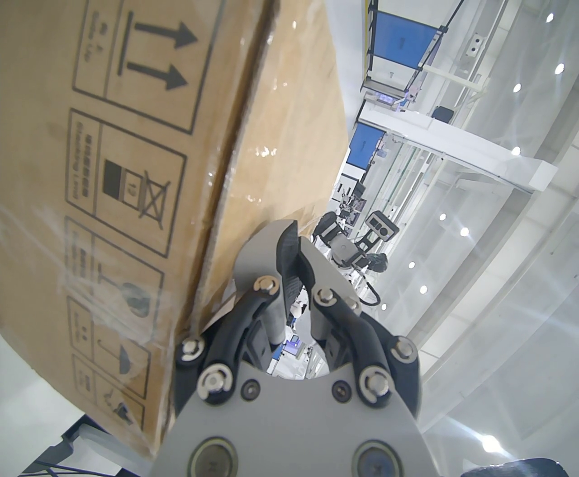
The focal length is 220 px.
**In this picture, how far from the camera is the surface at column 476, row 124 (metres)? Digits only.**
4.67

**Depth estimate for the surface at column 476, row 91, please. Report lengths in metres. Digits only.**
4.22

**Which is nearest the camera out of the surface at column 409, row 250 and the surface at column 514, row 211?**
surface at column 514, row 211

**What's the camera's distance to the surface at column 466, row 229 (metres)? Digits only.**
4.96

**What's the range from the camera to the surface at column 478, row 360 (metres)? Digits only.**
4.21

